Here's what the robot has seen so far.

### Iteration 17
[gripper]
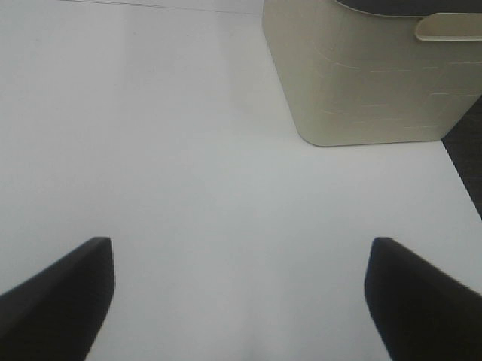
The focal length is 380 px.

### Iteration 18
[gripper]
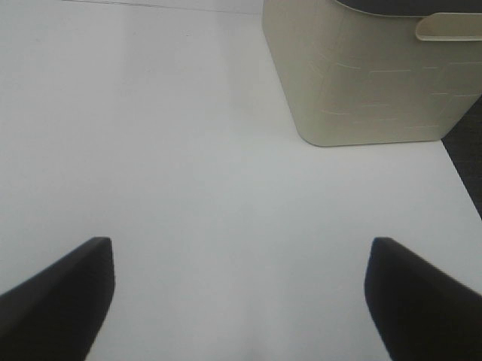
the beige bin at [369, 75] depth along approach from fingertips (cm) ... 29.0

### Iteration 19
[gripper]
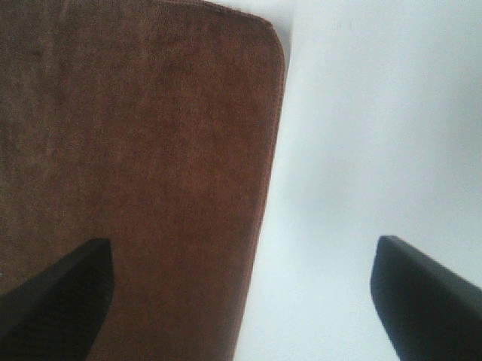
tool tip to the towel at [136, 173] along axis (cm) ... 15.0

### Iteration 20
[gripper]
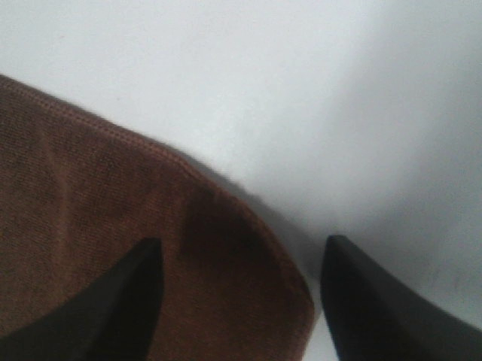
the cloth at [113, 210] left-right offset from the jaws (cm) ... left: 5.0
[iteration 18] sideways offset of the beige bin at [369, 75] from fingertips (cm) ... right: 13.7
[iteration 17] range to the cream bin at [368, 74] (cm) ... 38.5
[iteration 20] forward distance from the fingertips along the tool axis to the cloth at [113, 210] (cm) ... 3.3
